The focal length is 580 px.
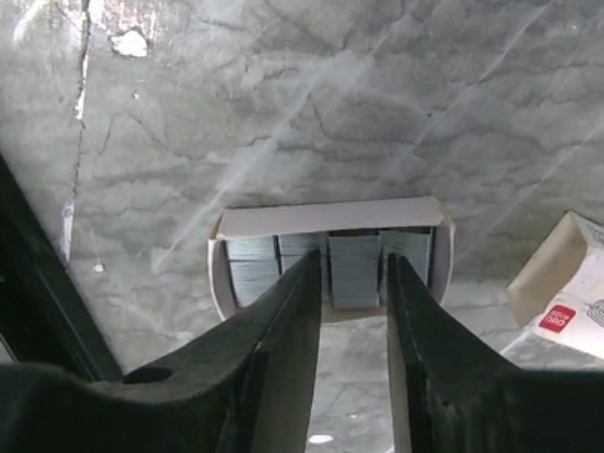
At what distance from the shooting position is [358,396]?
19.2 cm

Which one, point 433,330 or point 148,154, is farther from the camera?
point 148,154

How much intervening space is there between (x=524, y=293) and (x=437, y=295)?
2.9cm

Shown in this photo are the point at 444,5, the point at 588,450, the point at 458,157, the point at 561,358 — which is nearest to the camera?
the point at 588,450

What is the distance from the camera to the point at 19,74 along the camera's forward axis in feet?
0.420

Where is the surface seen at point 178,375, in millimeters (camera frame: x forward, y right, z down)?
(77, -15, 19)

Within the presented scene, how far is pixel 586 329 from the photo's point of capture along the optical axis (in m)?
0.156

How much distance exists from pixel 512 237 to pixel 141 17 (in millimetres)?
109

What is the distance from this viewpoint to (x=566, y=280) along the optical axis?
147mm

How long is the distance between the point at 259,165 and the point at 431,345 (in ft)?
0.231

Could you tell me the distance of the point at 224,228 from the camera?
14.4 cm

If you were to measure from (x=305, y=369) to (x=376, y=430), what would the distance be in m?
0.082

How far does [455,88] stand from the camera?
0.432 ft

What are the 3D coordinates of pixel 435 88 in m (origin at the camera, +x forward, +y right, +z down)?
(0.132, 0.031, -0.032)

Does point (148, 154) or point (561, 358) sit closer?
point (148, 154)

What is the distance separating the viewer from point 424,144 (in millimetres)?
140

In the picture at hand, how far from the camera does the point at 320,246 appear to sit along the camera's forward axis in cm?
14.7

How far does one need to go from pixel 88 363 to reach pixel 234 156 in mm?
73

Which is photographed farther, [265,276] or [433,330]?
[265,276]

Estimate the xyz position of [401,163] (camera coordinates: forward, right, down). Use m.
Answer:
(0.143, 0.025, -0.016)

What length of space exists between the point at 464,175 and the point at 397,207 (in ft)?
0.063

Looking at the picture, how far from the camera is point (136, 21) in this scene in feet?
0.400

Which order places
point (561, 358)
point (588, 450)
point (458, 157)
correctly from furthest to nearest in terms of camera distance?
1. point (561, 358)
2. point (458, 157)
3. point (588, 450)
